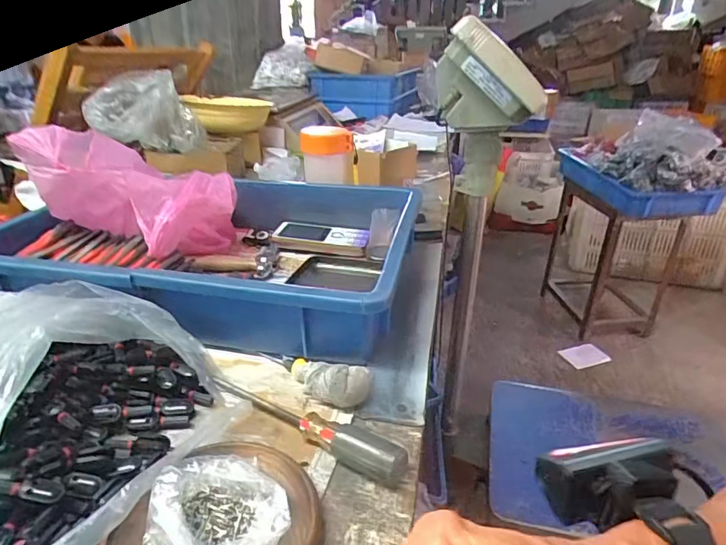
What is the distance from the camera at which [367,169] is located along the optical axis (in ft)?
2.780

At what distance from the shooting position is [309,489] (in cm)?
29.1

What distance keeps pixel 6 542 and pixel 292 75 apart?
144.3 centimetres

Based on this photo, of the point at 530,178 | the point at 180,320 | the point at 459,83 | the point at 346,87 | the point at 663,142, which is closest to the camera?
the point at 180,320

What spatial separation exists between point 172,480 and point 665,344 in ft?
5.457

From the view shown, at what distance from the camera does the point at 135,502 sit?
0.918 ft

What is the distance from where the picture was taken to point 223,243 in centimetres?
59.8

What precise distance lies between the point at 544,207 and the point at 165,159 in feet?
6.364

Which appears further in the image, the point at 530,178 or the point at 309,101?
the point at 530,178

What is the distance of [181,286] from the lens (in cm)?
39.9

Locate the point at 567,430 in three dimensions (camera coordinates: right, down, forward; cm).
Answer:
(44.8, 34.4, 106.1)

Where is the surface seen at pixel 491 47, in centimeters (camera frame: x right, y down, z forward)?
(16.8, -29.4, 63.5)

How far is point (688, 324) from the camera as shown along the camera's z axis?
62.36 inches

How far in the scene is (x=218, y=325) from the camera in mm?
427

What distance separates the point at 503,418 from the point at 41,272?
0.950 m

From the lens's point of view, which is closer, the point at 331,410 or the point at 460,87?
the point at 331,410

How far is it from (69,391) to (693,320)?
1.802 m

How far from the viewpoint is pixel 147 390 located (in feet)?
1.209

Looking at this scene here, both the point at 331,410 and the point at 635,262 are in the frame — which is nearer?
the point at 331,410

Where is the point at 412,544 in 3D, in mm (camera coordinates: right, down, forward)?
(20, 110, 196)

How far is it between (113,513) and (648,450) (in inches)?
11.66

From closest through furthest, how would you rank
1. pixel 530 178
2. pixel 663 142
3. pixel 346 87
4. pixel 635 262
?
1. pixel 663 142
2. pixel 346 87
3. pixel 635 262
4. pixel 530 178

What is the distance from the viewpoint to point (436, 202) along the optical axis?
0.792m
